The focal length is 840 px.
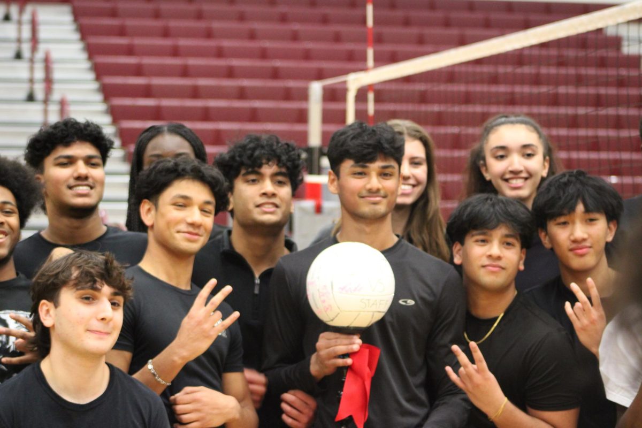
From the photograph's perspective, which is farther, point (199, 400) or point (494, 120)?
point (494, 120)

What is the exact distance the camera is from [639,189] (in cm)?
1005

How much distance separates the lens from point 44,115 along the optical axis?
10352 mm

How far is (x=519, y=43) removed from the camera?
5414mm

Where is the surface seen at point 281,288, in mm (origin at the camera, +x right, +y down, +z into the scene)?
(-172, 320, 3633)

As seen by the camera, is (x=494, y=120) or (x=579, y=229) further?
(x=494, y=120)

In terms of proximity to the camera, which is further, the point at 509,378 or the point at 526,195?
the point at 526,195

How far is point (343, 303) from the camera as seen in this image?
3.06 metres

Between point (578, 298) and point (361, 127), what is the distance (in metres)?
1.19

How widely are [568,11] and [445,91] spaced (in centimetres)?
438

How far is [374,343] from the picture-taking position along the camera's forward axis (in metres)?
3.46

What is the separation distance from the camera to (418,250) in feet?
12.2

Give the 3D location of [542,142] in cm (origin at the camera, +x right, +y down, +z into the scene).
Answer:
(125, -41, 475)

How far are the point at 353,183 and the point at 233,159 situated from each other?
2.89ft

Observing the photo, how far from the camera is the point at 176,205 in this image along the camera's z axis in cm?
361

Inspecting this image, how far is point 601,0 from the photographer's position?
14883 millimetres

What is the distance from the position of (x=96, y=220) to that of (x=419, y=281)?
164 centimetres

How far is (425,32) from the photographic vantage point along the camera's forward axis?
14438 mm

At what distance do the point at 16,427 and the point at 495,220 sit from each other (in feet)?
7.08

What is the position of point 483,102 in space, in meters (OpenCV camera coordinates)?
(2.29, -1.56, 11.86)

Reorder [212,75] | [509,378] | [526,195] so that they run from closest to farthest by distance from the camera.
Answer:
[509,378]
[526,195]
[212,75]

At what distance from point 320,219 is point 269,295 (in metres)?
3.24

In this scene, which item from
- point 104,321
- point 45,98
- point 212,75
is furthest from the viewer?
point 212,75
